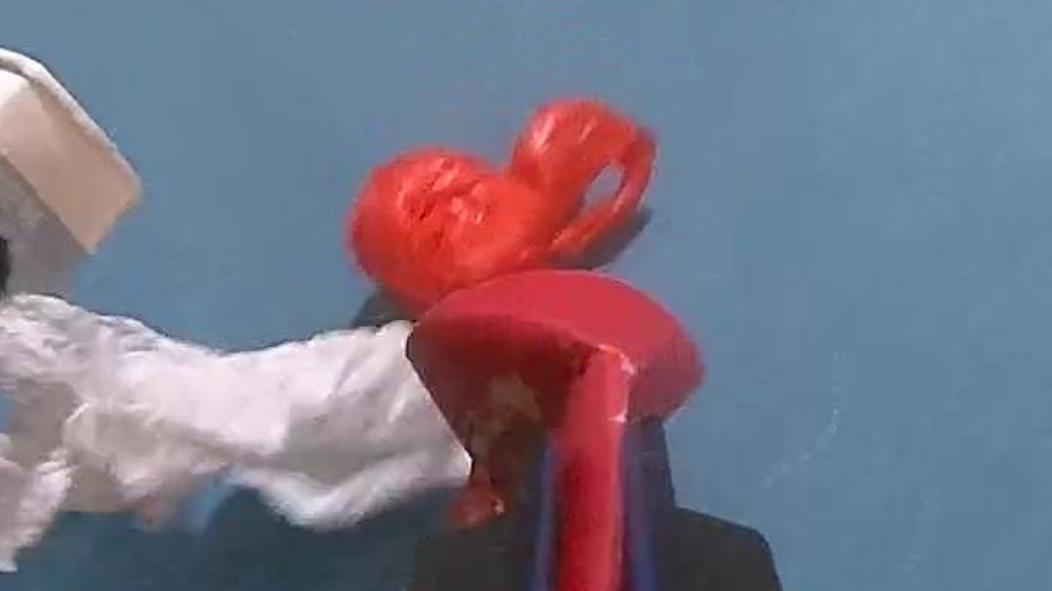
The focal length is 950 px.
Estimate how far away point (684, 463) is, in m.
0.228
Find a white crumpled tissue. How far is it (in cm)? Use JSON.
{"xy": [215, 420], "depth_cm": 18.7}
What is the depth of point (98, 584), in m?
0.212
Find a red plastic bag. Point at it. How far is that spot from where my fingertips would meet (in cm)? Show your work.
Where the fingertips would meet: at (594, 466), depth ≈ 12.9 cm
Red plastic bag: at (494, 203), depth ≈ 26.1 cm
Ahead = object depth − fingertip depth = 26.1 − 12.9 = 13.2 cm
Right of the fingertips ≈ -2.6 cm
Down from the fingertips ≈ -3.7 cm
Total distance = √(ahead² + right² + down²) = √(13.2² + (-2.6)² + (-3.7)²) = 14.0 cm
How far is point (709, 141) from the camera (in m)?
0.329
